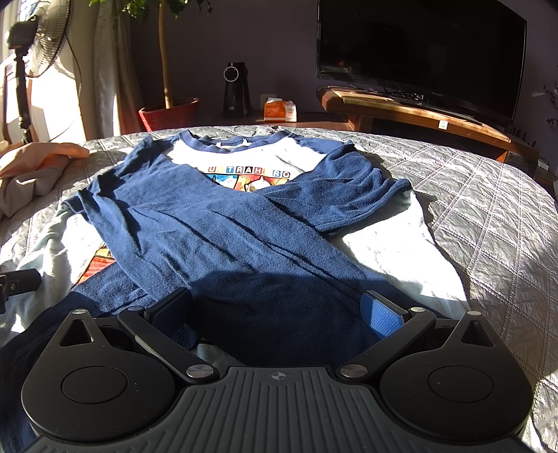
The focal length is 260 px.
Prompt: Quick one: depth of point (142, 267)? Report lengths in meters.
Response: Around 0.163 meters

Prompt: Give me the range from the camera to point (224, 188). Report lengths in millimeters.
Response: Around 256 millimeters

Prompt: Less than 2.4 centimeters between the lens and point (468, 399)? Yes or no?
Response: No

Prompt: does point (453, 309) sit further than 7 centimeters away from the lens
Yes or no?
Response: Yes

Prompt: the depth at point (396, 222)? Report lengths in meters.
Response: Around 0.218 meters

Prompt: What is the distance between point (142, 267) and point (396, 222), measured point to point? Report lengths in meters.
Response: Around 0.212 meters

